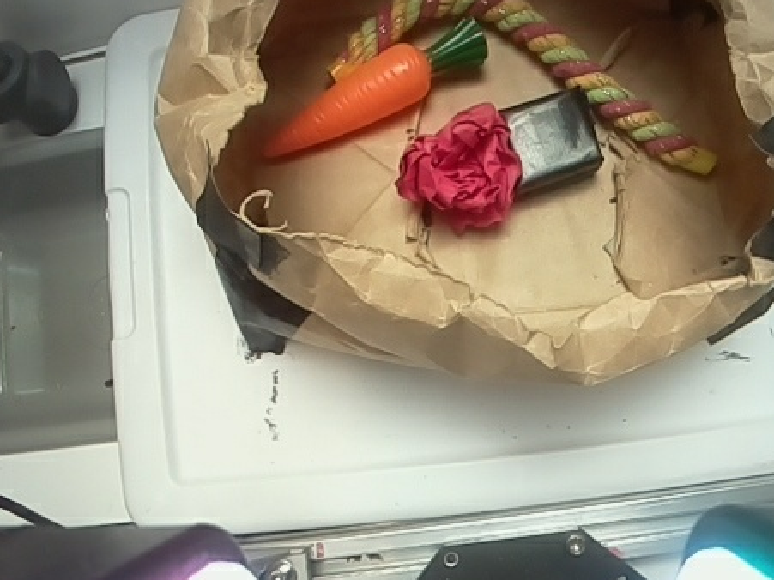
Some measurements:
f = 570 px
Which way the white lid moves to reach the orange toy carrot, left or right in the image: left.
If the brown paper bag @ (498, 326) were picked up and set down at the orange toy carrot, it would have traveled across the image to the left.
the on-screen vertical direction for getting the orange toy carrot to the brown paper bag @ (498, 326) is down
